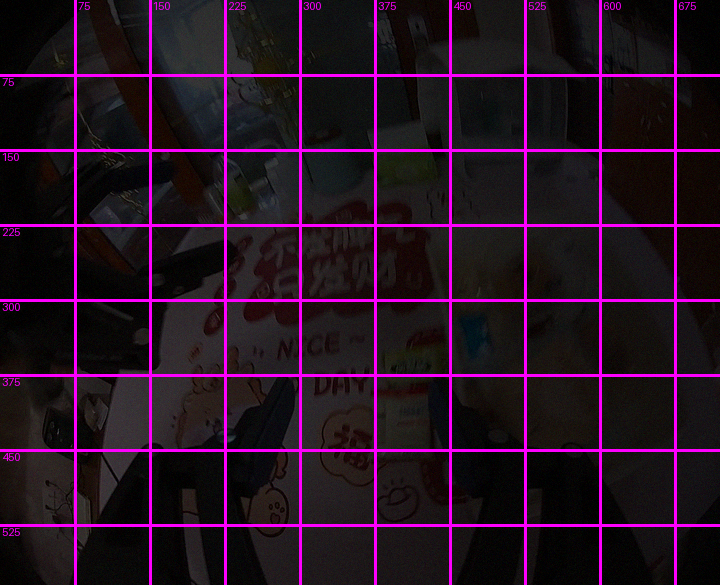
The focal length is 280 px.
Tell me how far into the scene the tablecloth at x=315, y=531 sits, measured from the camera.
21.9 cm
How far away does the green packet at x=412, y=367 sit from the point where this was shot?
29.0 cm
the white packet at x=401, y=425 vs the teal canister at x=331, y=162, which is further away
The teal canister
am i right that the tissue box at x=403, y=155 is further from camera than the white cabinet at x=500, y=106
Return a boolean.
True
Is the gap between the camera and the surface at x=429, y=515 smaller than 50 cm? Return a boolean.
True
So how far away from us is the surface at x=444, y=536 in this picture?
19.0 cm
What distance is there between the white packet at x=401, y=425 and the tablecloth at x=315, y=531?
15.3 cm
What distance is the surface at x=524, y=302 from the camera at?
26.1 cm
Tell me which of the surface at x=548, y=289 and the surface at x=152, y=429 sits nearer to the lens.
The surface at x=548, y=289
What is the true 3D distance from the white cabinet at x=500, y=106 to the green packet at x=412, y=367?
47.1 cm
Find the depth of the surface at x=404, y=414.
26.5 cm
